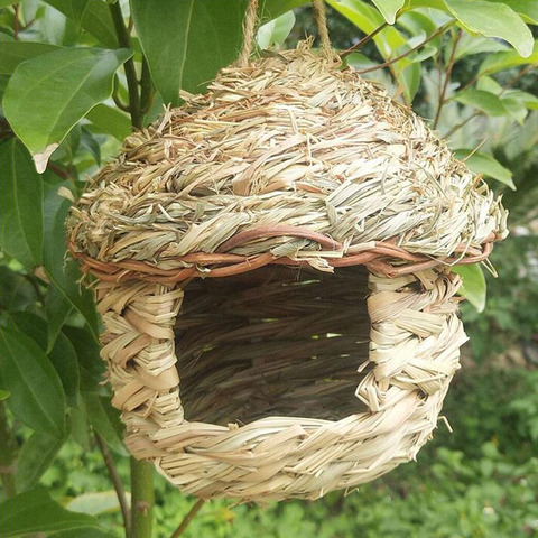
the green leaf @ (x=63, y=263) depth estimate - 14.5 inches
depth to the spot at pixel (x=238, y=209) - 12.1 inches
Distance (the green leaf @ (x=63, y=263), the spot at pixel (x=436, y=304)) - 4.7 inches
3D distance between the spot at pixel (x=238, y=209) and the spot at pixel (x=389, y=258) - 1.7 inches
